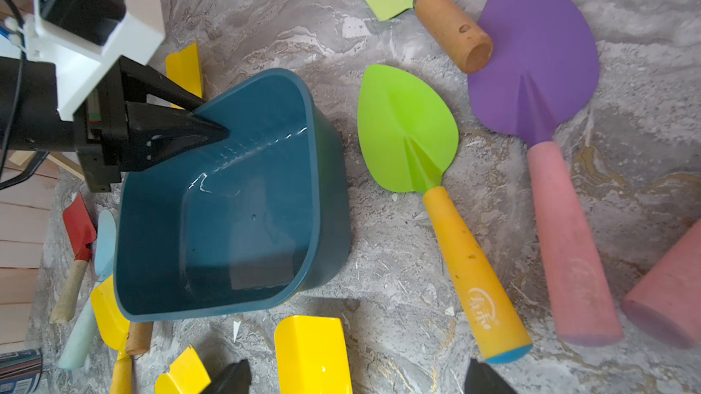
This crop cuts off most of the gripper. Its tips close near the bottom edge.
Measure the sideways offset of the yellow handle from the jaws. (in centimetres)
Right by 6.5 cm.
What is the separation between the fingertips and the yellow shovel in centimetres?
Around 15.1 cm.
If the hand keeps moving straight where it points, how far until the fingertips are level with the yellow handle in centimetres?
Around 6.7 cm.
